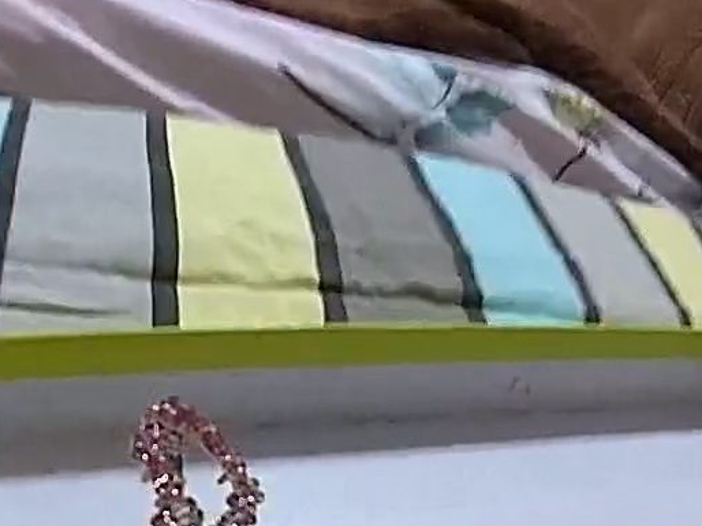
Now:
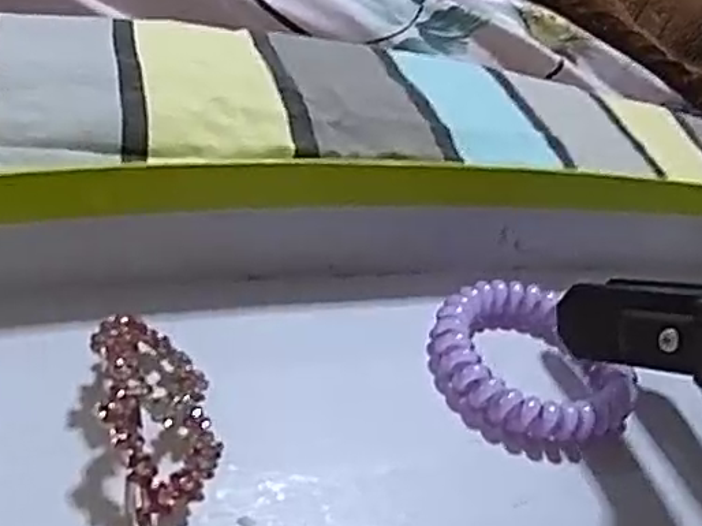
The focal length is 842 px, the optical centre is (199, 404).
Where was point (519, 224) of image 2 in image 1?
[535, 374]
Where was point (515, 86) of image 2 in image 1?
[538, 197]
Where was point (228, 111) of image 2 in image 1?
[256, 236]
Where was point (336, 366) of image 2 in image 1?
[347, 524]
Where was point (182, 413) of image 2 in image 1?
moved
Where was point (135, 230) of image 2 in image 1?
[166, 387]
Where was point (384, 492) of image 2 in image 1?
out of view
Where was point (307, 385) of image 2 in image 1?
out of view
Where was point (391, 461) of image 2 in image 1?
out of view
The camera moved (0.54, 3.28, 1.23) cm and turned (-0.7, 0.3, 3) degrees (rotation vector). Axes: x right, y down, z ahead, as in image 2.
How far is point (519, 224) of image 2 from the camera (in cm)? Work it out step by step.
Same point in image 1: (535, 374)
Lens distortion: too large to triangulate
Depth by eye ≈ 21.2 cm
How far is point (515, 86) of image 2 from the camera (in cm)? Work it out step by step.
Same point in image 1: (538, 197)
Lens distortion: too large to triangulate
Depth by eye ≈ 31.1 cm
